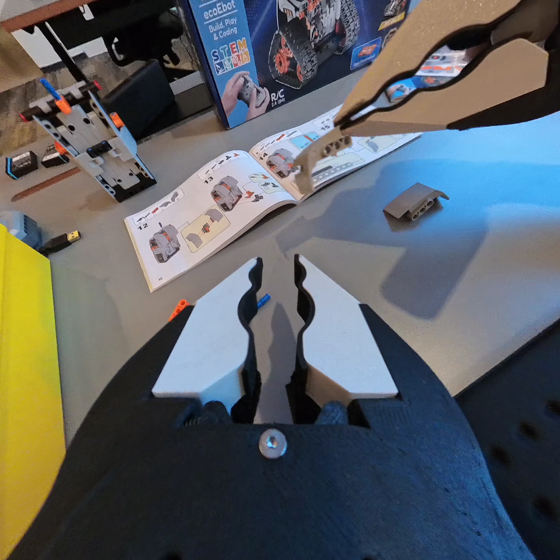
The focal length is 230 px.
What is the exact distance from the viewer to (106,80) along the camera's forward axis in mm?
2545

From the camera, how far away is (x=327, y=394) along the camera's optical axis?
0.222 ft

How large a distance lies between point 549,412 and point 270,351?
0.170 meters

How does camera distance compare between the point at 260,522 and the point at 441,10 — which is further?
the point at 441,10

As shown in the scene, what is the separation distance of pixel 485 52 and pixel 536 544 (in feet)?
0.781

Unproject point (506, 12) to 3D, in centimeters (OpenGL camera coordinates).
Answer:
(10.5, 12.4, -10.9)

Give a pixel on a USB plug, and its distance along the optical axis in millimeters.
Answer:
(60, 242), 284 millimeters

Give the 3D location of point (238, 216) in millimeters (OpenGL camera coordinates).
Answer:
(-45, 68, -252)

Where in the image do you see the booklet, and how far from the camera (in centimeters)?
(212, 206), 27.0 centimeters

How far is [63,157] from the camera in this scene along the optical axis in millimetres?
386

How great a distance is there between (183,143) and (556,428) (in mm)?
480

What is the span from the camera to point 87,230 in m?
0.300

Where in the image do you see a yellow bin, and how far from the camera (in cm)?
(24, 363), 18.3 cm

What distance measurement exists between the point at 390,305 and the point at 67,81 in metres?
4.238

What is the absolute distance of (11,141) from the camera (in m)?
2.171

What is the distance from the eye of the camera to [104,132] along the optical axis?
25.1 cm

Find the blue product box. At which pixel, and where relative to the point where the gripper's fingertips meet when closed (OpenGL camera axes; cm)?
(272, 54), offset (-0.9, 28.6, -16.0)

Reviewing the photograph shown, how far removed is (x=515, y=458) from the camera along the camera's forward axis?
12.4 cm

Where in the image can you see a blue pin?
[263,300]

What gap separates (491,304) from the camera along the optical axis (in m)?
0.183

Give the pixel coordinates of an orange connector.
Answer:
(178,309)

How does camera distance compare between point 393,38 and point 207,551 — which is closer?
point 207,551

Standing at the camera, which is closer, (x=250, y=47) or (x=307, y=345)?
(x=307, y=345)
